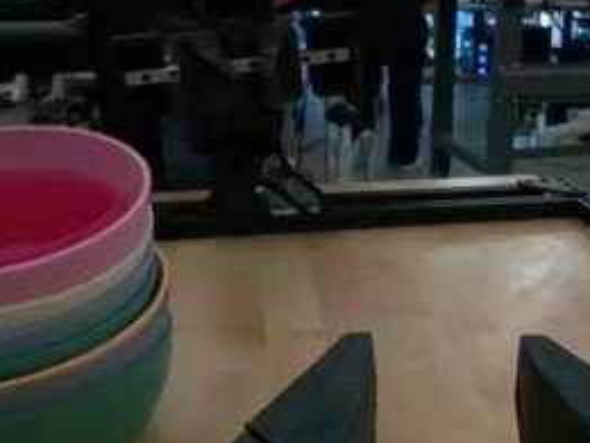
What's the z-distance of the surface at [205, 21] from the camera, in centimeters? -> ~57.7 centimeters.
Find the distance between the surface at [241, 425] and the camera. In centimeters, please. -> ~43.0 centimeters.
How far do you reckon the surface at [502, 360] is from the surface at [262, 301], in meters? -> ~0.203 meters.
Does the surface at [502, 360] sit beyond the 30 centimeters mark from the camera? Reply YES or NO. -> YES.
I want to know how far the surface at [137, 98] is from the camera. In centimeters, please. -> ~59.6 centimeters.
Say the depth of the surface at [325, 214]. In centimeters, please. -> ~76.8 centimeters.
